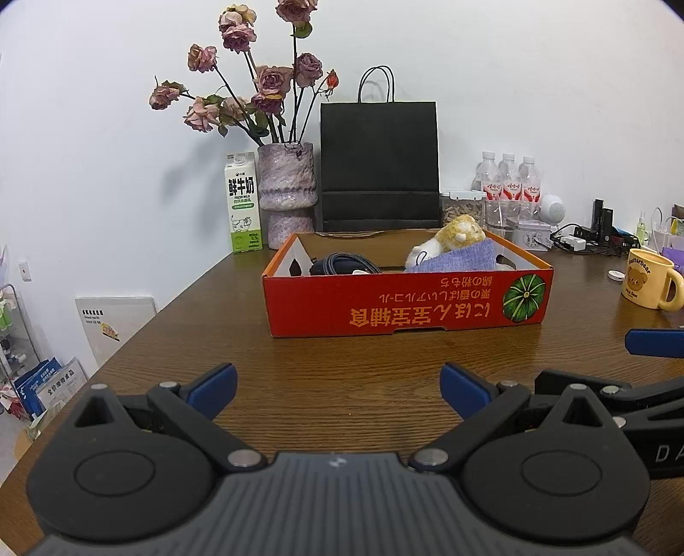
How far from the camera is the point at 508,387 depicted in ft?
0.30

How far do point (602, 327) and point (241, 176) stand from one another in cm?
74.3

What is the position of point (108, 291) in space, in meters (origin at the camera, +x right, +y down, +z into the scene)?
(-0.817, 0.020, 0.919)

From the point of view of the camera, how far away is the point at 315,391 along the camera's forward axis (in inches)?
10.30

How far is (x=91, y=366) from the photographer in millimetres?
1052

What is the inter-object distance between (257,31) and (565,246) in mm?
982

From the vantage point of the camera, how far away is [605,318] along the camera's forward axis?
329 millimetres

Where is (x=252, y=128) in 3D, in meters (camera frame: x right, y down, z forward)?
(-0.188, -0.341, 0.615)

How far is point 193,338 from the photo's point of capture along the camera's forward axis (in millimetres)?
352

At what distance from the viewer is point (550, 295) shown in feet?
1.35

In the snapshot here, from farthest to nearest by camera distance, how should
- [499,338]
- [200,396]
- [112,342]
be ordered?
[112,342] → [499,338] → [200,396]

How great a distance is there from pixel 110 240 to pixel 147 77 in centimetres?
53.7

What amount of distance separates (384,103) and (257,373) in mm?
596

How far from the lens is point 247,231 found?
723 mm

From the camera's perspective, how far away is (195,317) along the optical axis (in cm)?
40.6

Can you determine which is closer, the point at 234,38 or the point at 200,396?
the point at 200,396

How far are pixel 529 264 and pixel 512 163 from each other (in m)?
0.48

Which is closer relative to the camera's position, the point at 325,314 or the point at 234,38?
the point at 325,314

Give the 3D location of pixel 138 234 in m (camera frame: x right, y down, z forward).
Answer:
(-0.623, -0.159, 0.841)

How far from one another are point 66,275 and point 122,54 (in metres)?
0.83

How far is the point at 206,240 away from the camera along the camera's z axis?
0.84 metres

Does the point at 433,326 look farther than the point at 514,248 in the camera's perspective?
No

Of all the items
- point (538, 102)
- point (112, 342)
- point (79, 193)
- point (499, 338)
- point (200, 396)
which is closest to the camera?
point (200, 396)
